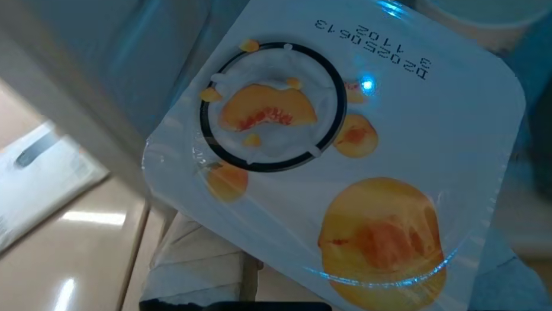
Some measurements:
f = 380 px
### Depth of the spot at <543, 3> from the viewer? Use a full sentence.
From where the picture was taken, the spot at <543, 3> is about 19.6 centimetres away.

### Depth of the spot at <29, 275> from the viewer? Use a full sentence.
From where the picture was taken, the spot at <29, 275> is about 32.2 centimetres away.

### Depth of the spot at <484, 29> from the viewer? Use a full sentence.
From where the picture was taken, the spot at <484, 29> is about 20.1 centimetres away.

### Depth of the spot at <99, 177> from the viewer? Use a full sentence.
From where the picture was taken, the spot at <99, 177> is about 35.0 centimetres away.

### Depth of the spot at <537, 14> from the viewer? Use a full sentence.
From where the picture was taken, the spot at <537, 14> is about 19.6 centimetres away.

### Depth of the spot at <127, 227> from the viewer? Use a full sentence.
From where the picture was taken, the spot at <127, 227> is about 32.9 centimetres away.

